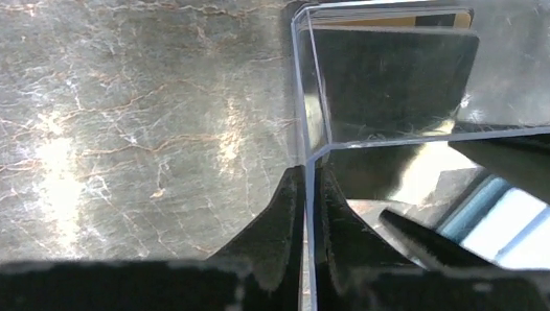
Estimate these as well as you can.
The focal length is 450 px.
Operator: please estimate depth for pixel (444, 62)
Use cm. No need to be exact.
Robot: Approximately 16 cm
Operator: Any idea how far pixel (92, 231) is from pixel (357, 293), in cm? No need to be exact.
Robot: Approximately 19 cm
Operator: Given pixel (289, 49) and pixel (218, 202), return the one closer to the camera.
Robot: Pixel (289, 49)
